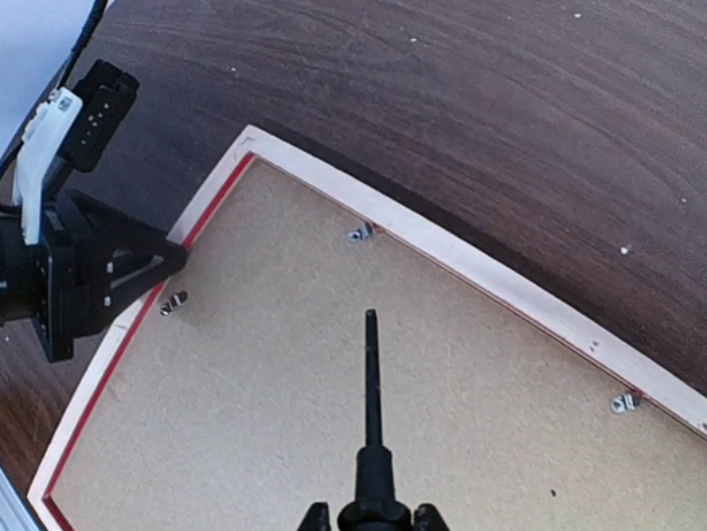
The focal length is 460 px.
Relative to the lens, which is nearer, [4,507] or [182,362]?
[182,362]

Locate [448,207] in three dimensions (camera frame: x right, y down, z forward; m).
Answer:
(0.054, -0.033, 0.256)

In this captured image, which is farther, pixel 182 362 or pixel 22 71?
pixel 22 71

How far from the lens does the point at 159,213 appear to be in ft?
1.034

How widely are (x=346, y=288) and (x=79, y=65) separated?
1.403 feet

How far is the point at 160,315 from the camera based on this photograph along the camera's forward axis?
27.9cm

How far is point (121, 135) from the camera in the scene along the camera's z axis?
355mm

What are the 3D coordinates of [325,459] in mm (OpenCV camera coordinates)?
(-15, 102, 225)

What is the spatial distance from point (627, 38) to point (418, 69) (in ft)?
0.505

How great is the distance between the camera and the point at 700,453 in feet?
0.562

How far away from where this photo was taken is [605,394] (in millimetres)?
196

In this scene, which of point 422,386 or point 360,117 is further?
point 360,117

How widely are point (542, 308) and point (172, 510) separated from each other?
24.6 centimetres

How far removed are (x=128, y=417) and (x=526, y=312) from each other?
25.4cm

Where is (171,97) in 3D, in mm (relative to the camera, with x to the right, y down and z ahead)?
(-155, -143, 349)

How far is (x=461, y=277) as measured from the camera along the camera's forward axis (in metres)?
0.230

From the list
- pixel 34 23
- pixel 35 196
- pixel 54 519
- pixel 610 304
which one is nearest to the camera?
pixel 35 196

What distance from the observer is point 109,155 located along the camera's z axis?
353mm

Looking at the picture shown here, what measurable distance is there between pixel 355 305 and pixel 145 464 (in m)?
0.172

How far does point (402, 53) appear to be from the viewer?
296mm

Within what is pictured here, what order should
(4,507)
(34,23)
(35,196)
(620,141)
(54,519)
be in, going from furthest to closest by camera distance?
1. (34,23)
2. (4,507)
3. (54,519)
4. (620,141)
5. (35,196)

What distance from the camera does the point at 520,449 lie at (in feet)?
0.656

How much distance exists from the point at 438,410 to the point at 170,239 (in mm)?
200
